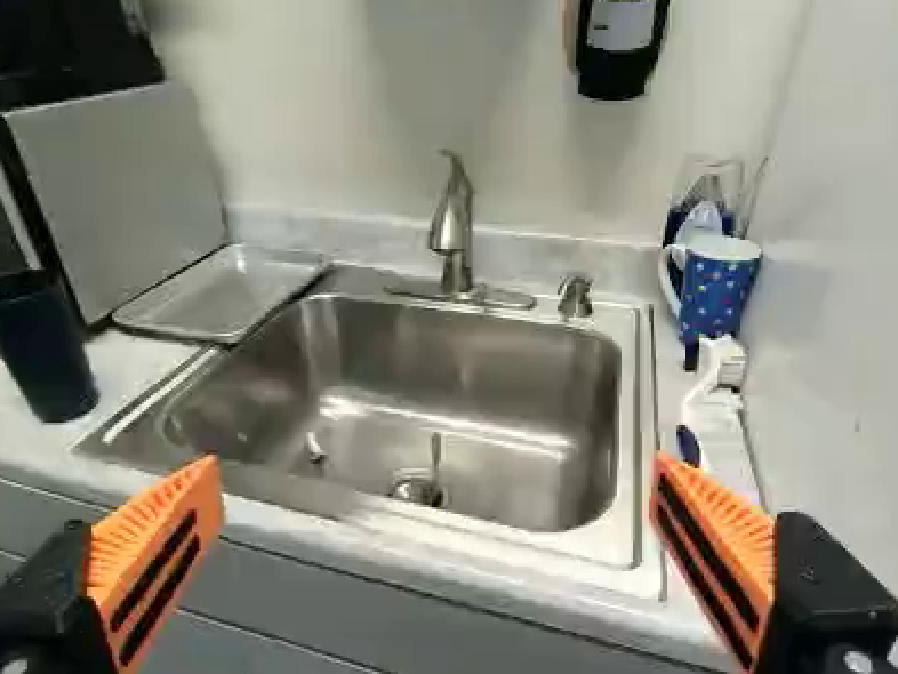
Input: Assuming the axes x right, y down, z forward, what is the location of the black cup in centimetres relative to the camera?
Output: (-42.1, -3.5, 54.9)
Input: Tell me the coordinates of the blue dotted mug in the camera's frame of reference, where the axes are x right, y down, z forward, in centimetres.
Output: (34.9, -9.9, 66.5)
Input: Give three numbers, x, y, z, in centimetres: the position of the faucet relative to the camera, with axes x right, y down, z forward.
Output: (22.3, -9.1, 85.4)
